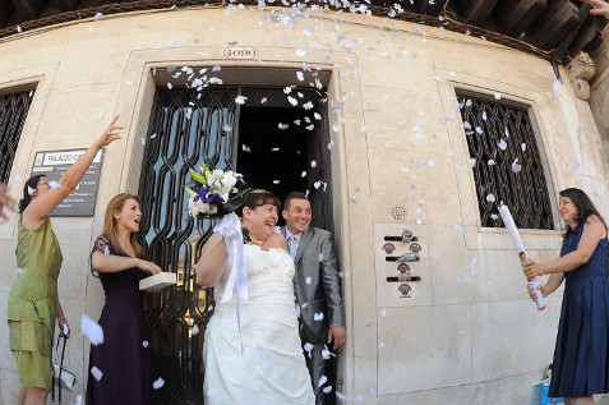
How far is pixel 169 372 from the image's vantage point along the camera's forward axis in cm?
320

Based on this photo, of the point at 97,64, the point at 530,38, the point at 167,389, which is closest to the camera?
the point at 167,389

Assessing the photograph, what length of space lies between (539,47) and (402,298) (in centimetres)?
341

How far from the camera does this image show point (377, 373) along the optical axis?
3004 millimetres

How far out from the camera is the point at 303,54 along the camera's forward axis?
12.4ft

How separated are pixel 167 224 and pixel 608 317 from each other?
3.59 meters

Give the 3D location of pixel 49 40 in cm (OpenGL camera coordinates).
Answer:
(-283, 178, -406)

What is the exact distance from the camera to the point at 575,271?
2731mm

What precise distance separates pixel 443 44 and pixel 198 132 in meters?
2.80

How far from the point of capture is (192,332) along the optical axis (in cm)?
327

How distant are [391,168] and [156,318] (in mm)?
2584

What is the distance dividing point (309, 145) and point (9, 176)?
10.6 ft

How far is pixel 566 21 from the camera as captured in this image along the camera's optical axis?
4135 mm

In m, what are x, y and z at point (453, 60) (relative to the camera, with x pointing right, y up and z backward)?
(1.58, 1.50, -4.18)

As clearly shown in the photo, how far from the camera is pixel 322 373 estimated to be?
9.94 feet

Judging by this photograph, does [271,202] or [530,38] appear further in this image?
[530,38]

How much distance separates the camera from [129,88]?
11.9ft

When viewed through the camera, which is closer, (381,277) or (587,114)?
(381,277)

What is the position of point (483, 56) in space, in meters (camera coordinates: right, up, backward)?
(1.95, 1.58, -4.32)

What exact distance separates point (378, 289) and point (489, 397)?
55.0 inches

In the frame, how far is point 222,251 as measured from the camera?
7.62 feet

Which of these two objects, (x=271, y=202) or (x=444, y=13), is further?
(x=444, y=13)

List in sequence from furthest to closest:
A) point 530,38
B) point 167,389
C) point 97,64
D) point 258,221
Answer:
point 530,38
point 97,64
point 167,389
point 258,221
